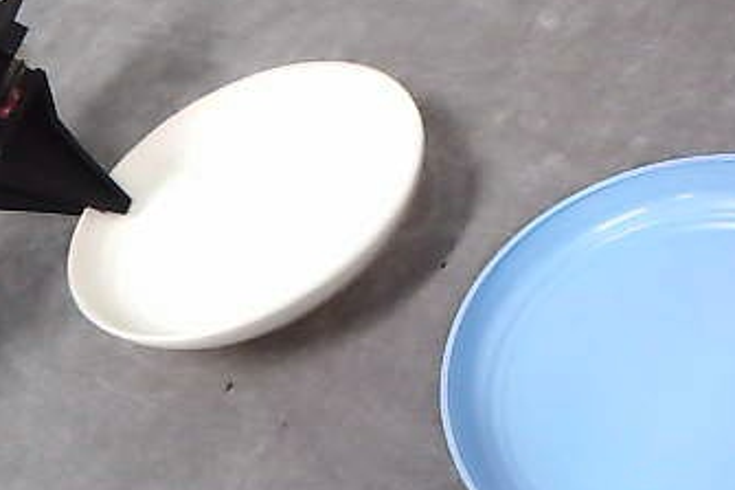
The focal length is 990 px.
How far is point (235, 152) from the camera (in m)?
0.553
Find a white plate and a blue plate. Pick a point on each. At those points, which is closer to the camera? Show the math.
White plate: pixel (277, 181), depth ≈ 53.9 cm
Blue plate: pixel (725, 357), depth ≈ 39.3 cm
Comparison: 39.3 < 53.9
Closer: blue plate
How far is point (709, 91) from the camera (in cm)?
47.4
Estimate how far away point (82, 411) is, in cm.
51.5
